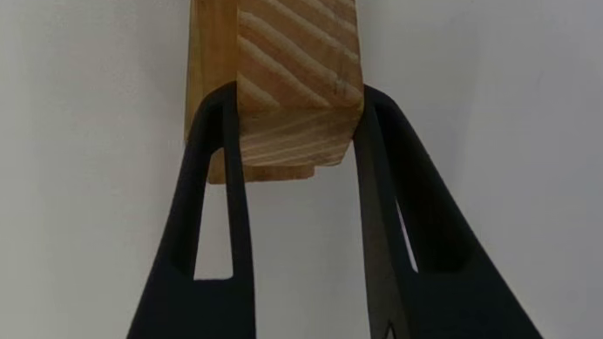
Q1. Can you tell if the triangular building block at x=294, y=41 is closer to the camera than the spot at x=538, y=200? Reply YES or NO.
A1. YES

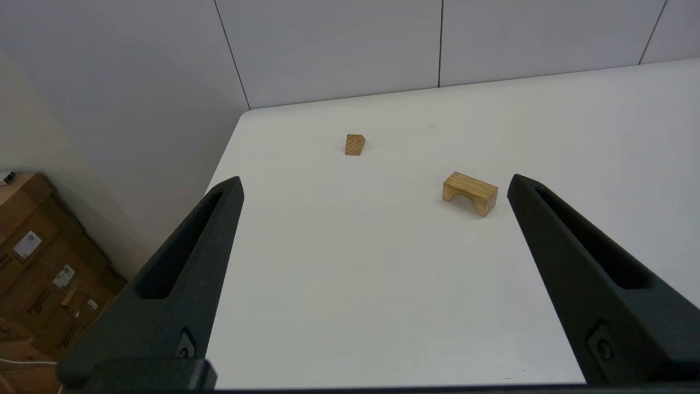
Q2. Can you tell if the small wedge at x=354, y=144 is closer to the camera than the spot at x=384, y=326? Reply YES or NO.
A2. NO

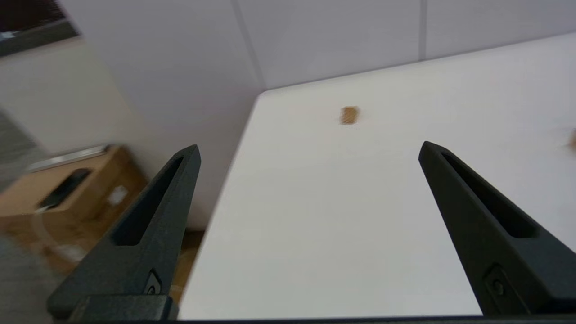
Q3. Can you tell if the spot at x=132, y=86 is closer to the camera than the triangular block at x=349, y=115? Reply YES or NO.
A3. NO

